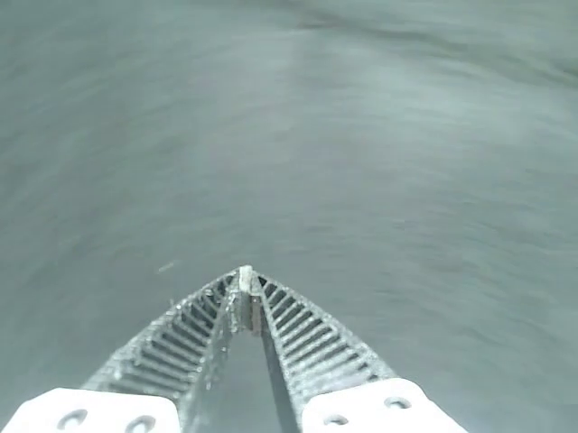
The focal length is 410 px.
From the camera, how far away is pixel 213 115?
0.164m

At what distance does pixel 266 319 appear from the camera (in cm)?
10.3

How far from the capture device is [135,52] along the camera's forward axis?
172 mm

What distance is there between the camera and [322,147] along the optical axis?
0.158m

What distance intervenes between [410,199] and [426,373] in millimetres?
61

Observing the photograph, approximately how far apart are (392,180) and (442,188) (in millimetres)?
18

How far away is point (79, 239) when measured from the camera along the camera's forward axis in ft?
0.517

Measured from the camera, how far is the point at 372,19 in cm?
16.7

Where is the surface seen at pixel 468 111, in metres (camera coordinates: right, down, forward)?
(0.072, -0.038, 0.157)

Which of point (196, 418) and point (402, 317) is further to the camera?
point (402, 317)

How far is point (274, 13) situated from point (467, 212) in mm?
110

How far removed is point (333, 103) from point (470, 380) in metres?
0.111

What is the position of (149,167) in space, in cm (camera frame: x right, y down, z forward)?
(-5.1, -1.7, 16.1)

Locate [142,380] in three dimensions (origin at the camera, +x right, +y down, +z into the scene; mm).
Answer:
(-28, 34, 82)

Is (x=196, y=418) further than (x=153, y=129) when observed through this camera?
No

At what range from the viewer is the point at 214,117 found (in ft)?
0.536

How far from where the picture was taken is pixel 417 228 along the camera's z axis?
0.493ft

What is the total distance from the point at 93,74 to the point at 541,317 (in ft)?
0.639

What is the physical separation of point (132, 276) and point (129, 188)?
3.4 cm

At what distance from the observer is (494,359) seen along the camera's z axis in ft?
0.461
